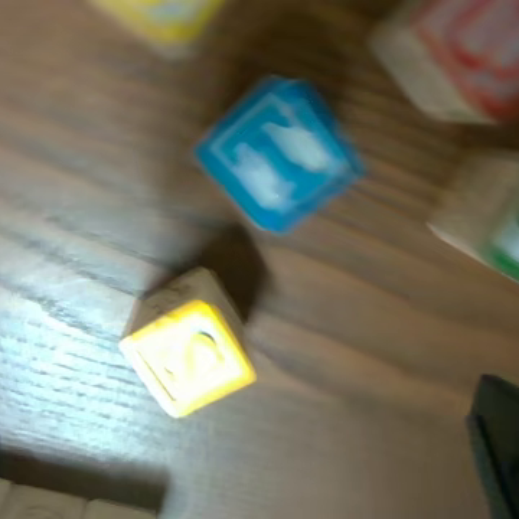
**If the yellow cube @ column 189, row 358 and the blue cube @ column 278, row 150 swapped places, would the yellow cube @ column 189, row 358 end up farther left in the picture? Format: JSON**
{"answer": "no"}

**If this photo were flipped top to bottom, would the yellow cube @ column 189, row 358 appear to the right or left of the blue cube @ column 278, row 150? Format: JSON**
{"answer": "left"}

**If fog creeps into the image from the bottom edge, which of the yellow cube @ column 189, row 358 or the blue cube @ column 278, row 150 is swallowed first? Format: JSON**
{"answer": "the yellow cube"}

